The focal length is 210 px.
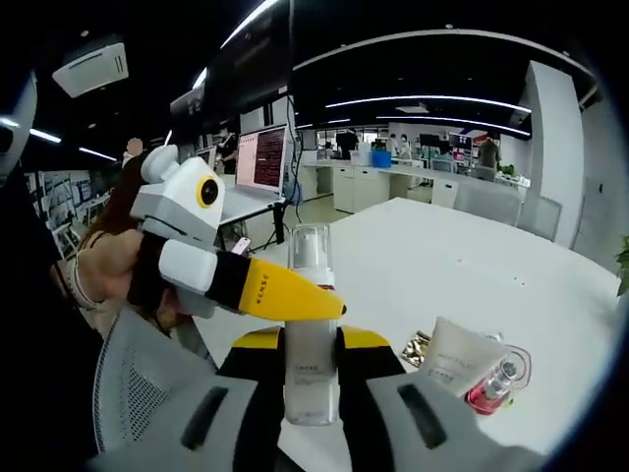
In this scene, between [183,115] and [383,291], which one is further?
[183,115]

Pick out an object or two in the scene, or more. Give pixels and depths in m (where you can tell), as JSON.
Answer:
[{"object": "white tube", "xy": [454, 356], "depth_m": 0.096}, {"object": "monitor", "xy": [264, 157], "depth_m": 0.651}, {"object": "pink bottle", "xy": [495, 381]}, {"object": "clear cap", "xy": [311, 248]}]

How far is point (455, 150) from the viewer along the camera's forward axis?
12.234ft

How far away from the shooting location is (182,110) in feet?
3.72

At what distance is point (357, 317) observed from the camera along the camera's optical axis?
0.35m

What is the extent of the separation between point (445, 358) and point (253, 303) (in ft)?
0.43

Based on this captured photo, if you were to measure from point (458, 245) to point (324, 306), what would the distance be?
2.192ft

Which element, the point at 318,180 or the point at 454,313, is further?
the point at 318,180

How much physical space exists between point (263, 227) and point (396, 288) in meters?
1.89

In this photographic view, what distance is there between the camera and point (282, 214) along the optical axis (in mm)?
831

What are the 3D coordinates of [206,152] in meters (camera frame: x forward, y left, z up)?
(1.308, 0.785, 0.610)

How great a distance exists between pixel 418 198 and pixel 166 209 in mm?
4137

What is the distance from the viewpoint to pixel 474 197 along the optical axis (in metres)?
0.93

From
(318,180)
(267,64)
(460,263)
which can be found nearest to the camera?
(267,64)

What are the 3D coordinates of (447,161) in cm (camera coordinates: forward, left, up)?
(286.8, -233.0, 126.9)

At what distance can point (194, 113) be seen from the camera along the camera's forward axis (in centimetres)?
111.0

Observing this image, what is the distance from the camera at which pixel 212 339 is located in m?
0.30

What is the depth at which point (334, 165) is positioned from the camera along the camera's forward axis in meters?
3.11
